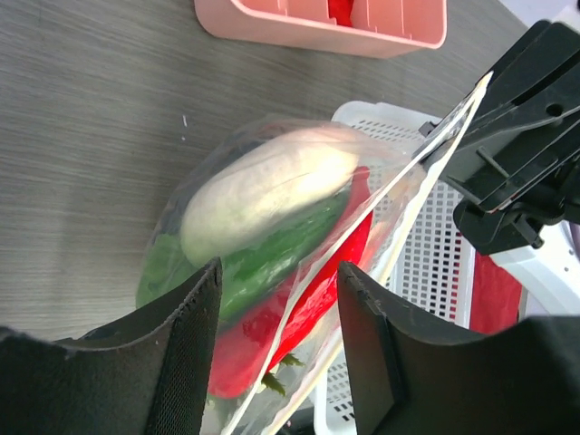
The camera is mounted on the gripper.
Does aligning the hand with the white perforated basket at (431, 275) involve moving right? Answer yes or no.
yes
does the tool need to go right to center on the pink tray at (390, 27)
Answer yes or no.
yes
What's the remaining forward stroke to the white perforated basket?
18.1 cm
